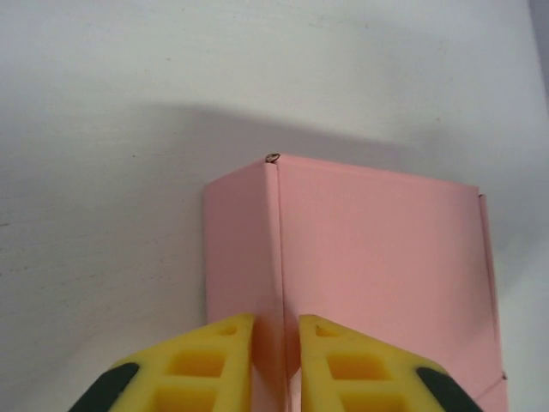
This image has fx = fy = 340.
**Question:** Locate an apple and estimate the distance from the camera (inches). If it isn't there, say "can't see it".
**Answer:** can't see it

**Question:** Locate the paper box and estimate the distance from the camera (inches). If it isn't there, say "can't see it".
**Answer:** (x=377, y=258), 4.7 inches

